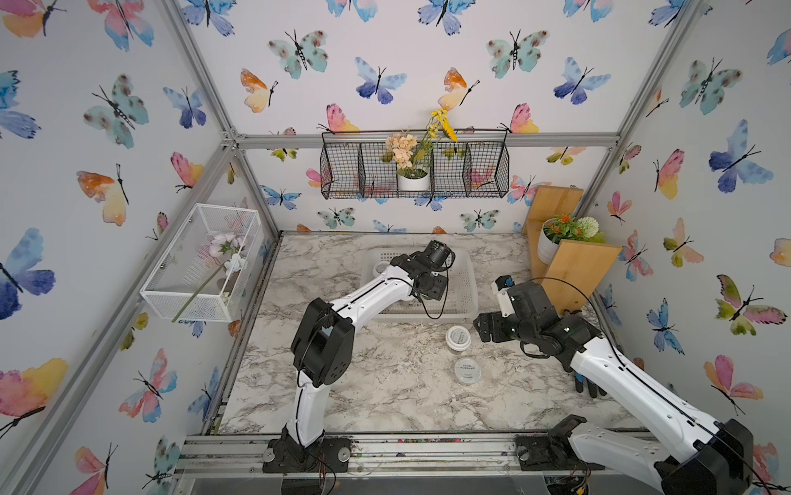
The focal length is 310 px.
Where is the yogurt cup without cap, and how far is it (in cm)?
(468, 371), 83.5 cm
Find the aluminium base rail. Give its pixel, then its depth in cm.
(442, 455), 76.6 cm
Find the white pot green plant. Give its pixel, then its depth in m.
(562, 227), 0.915 m
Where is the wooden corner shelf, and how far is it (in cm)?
(578, 269), 85.1 cm
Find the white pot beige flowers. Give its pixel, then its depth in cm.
(413, 174), 94.0 cm
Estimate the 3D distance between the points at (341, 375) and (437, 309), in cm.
51.0
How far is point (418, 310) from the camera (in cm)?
101.6
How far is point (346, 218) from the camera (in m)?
1.216
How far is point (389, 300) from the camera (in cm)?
60.5
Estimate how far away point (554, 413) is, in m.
0.816
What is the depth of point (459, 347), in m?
0.862
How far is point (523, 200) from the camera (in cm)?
113.9
